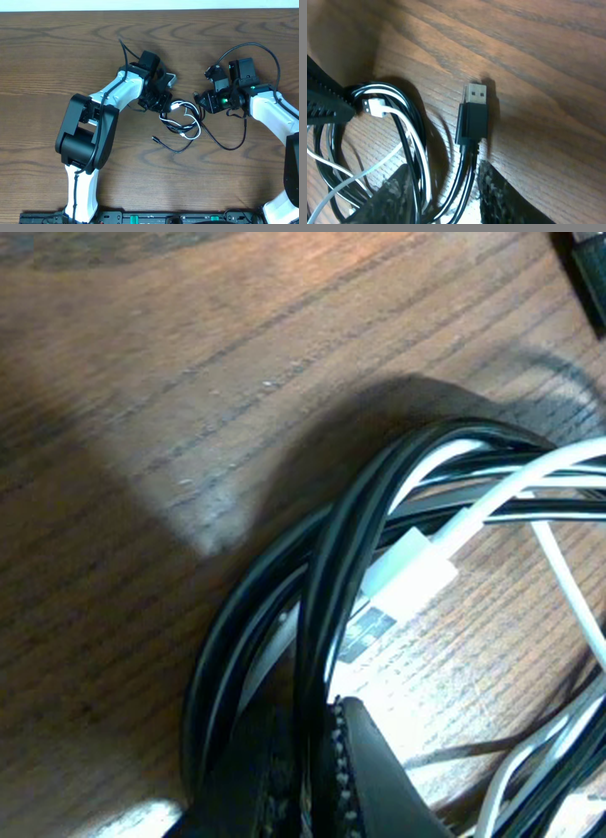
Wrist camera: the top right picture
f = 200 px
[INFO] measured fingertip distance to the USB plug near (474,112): 4.9 centimeters
